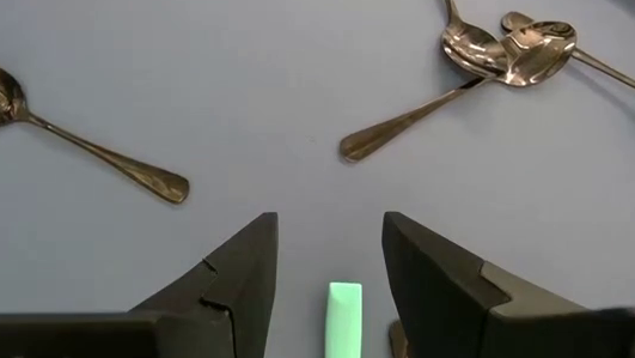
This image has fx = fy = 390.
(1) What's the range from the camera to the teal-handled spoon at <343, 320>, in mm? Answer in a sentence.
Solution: Seen from the camera, the teal-handled spoon at <343, 320> lies at a depth of 215 mm.
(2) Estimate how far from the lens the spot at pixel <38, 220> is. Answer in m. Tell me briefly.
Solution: The spot at pixel <38, 220> sits 0.225 m from the camera.
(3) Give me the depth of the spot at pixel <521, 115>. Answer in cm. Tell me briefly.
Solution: The depth of the spot at pixel <521, 115> is 26.1 cm.
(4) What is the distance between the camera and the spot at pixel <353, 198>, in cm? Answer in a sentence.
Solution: The spot at pixel <353, 198> appears at a camera distance of 24.1 cm.
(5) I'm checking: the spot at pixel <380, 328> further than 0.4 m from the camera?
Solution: no
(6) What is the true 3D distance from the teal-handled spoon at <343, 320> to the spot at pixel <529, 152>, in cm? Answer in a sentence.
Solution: In the real scene, the teal-handled spoon at <343, 320> and the spot at pixel <529, 152> are separated by 16.1 cm, point to point.
